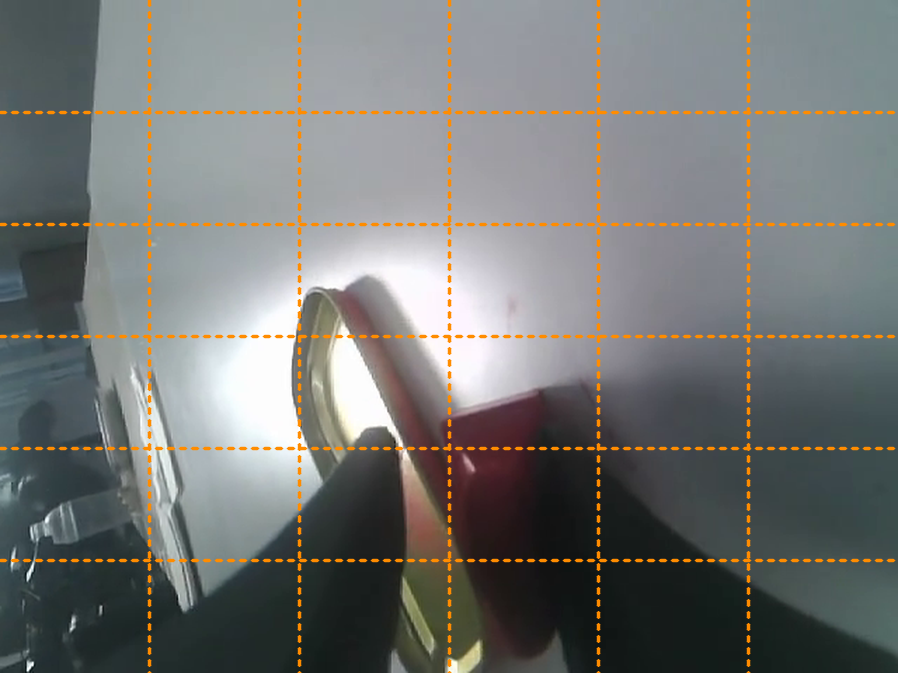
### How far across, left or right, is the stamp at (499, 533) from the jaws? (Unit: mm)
right 6

